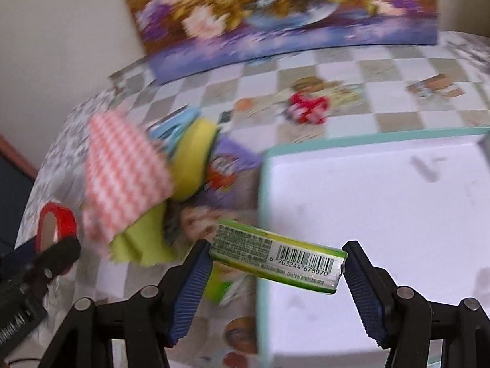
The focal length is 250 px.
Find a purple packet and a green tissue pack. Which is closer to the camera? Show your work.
Purple packet: at (230, 161), depth: about 26.6 cm
Green tissue pack: at (276, 259), depth: about 10.4 cm
Compare the depths: 10.4 < 26.6
Answer: green tissue pack
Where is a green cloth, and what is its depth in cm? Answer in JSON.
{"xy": [143, 243], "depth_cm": 22.1}
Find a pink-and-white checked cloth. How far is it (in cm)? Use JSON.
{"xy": [125, 177], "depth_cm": 21.2}
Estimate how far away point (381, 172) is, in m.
0.254
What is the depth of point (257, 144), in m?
0.319
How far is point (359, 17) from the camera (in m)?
0.344
